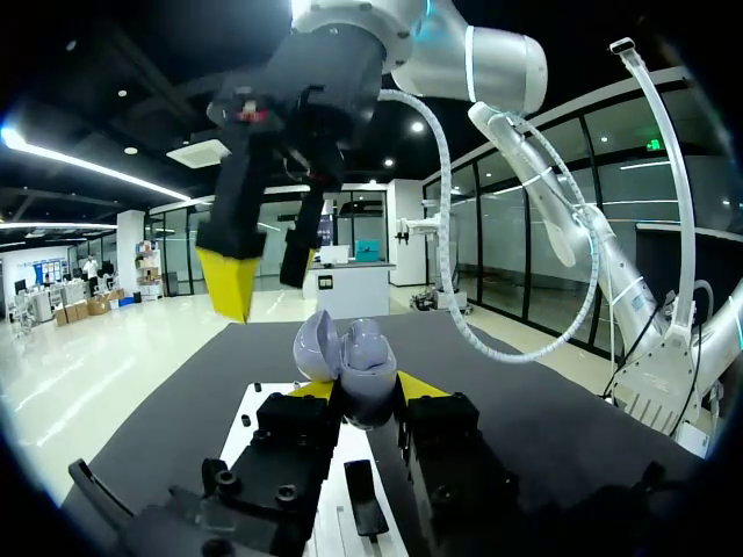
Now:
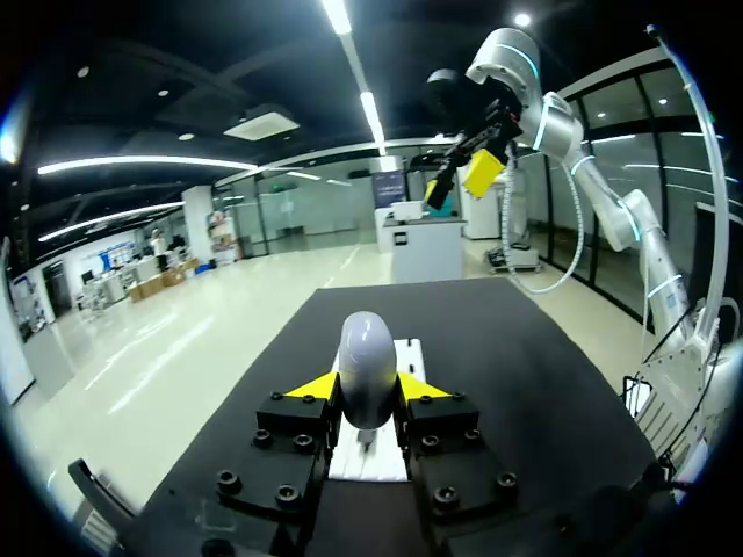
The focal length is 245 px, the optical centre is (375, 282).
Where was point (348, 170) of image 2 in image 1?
[278, 213]
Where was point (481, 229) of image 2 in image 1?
[407, 275]
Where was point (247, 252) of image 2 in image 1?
[172, 290]
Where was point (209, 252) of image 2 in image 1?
[135, 284]
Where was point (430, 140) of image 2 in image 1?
[362, 186]
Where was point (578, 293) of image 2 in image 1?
[514, 327]
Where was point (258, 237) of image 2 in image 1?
[184, 275]
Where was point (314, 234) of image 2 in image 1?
hidden
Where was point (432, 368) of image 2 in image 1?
hidden
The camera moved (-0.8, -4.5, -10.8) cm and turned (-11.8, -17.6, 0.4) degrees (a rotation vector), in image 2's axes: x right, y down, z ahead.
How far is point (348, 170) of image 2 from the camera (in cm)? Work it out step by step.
Same point in image 1: (278, 213)
Lens distortion: too large to triangulate
Estimated depth ≈ 493.2 cm
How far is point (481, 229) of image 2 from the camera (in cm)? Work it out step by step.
Same point in image 1: (407, 275)
Lens distortion: too large to triangulate
Estimated depth ≈ 428.6 cm
